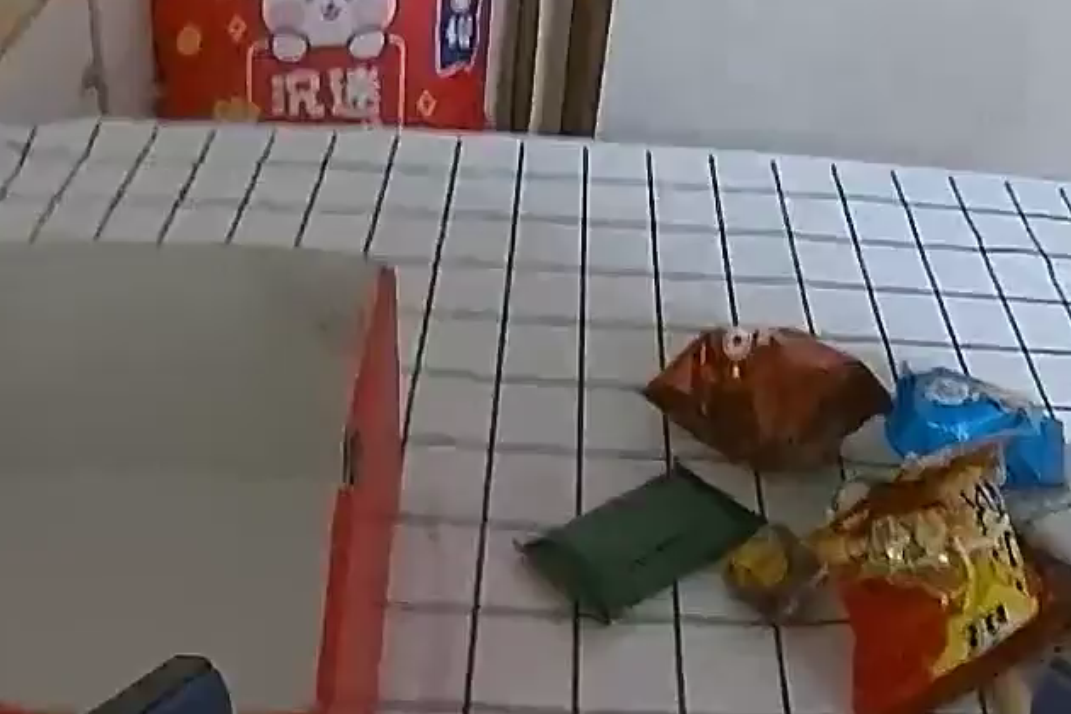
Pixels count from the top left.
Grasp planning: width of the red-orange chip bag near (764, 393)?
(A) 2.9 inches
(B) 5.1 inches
(A)
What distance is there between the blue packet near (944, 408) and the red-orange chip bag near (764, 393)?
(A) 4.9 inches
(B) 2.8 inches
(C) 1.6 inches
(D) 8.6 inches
(B)
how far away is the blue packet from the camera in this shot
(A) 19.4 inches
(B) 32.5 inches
(A)
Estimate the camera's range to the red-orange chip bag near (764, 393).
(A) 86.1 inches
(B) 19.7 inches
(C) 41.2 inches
(B)
